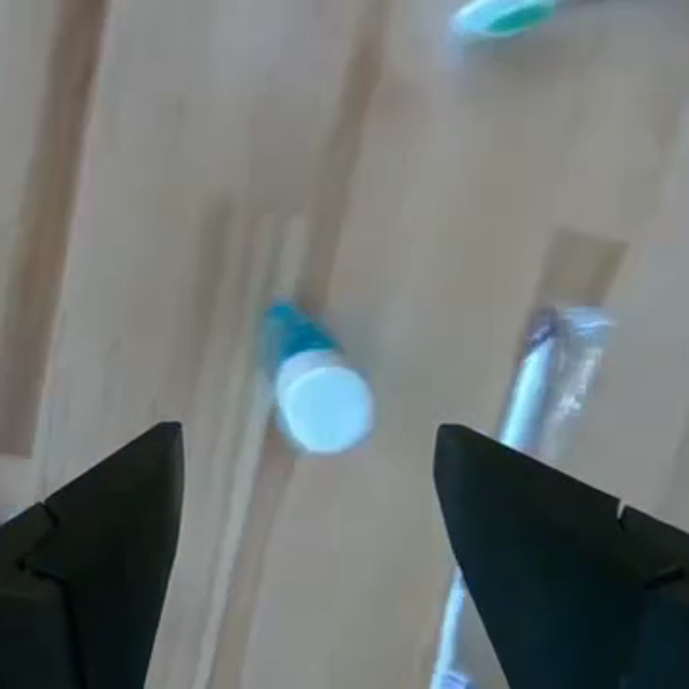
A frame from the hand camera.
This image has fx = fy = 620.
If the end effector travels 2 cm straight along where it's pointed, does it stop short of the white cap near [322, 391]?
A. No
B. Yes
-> B. Yes
